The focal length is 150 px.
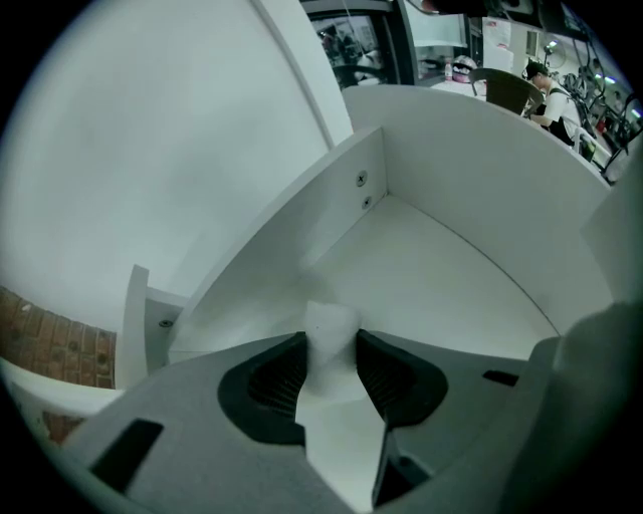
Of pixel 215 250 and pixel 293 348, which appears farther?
pixel 215 250

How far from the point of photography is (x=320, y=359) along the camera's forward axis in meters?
0.092

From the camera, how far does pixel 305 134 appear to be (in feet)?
1.171

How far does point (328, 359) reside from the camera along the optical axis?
91 mm

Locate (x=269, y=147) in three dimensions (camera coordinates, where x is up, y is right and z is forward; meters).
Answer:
(0.283, -0.141, 0.327)

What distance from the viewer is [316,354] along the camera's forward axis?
0.093 m

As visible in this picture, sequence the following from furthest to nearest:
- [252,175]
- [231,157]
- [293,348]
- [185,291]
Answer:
[185,291]
[252,175]
[231,157]
[293,348]

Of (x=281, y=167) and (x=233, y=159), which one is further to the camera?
(x=281, y=167)

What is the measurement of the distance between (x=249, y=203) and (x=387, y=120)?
39.8 cm

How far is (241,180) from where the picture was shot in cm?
33.9

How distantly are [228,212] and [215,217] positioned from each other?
0.038m

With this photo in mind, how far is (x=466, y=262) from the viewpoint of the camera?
119 millimetres

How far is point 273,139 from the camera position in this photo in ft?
1.047

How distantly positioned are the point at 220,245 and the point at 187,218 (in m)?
0.127

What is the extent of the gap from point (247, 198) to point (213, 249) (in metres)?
0.187

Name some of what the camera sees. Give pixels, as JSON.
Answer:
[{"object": "open white drawer", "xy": [441, 271]}, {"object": "small white block", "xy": [330, 323]}]

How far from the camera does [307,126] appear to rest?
1.133 feet

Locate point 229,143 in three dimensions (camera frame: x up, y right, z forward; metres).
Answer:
(0.261, -0.217, 0.264)
